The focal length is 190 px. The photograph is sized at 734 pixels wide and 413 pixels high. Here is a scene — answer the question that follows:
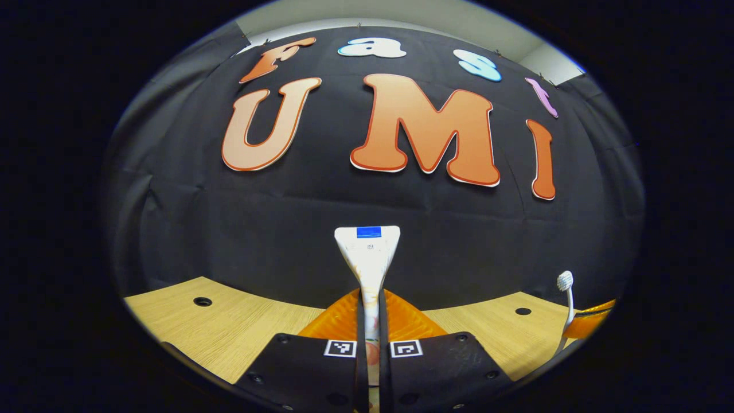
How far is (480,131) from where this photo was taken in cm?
38.0

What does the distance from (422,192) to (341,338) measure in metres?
0.375

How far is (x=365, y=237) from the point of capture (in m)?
0.153

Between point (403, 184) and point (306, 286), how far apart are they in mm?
373

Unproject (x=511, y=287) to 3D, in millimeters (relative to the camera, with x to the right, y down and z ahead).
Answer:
(489, 295, 427)

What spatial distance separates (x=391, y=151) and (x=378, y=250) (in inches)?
12.24

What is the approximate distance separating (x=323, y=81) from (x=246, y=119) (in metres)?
0.260

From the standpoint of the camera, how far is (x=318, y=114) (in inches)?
15.27

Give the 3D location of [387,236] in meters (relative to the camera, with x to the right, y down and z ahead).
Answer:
(0.017, 0.024, 0.153)

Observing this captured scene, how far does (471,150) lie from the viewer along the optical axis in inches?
15.12

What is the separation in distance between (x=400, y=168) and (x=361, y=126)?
0.477ft

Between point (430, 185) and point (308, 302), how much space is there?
46.2 cm

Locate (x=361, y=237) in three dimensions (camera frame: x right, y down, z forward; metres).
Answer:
(-0.005, 0.026, 0.153)

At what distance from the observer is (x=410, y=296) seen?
1.375 feet

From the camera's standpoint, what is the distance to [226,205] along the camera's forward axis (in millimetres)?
407

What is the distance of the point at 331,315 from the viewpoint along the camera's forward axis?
0.093 metres

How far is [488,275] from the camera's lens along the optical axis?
415mm

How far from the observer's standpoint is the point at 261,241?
0.411 metres
